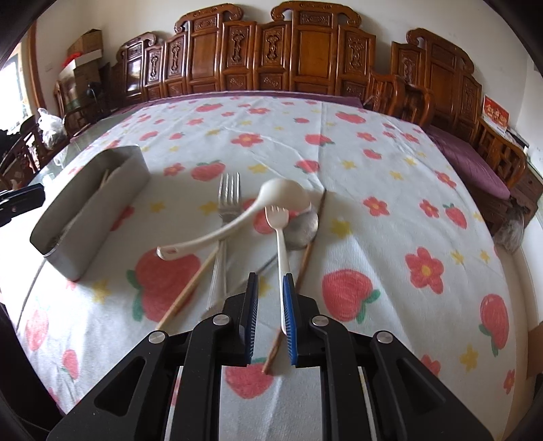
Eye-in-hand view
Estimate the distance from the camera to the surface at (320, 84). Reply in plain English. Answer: About 95.3 cm.
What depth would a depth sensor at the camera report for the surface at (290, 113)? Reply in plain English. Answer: The depth is 43.9 cm.
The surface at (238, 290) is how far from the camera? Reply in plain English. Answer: The depth is 16.7 cm.
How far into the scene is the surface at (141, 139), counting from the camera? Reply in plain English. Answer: The surface at (141, 139) sits about 39.1 cm away.
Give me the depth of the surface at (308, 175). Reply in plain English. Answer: Approximately 27.0 cm.
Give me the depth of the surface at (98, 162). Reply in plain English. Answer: Somewhere near 25.6 cm.
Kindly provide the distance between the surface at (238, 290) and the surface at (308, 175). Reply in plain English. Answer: Roughly 17.8 cm in a straight line.
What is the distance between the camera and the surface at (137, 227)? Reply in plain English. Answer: Around 21.5 cm.
